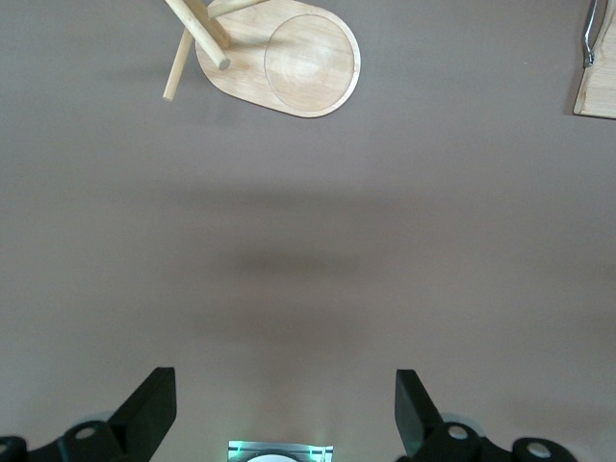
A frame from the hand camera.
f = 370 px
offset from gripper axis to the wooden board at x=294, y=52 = left by 1.3 centimeters, up by 27.2 centimeters
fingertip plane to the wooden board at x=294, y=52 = 34.8 centimeters
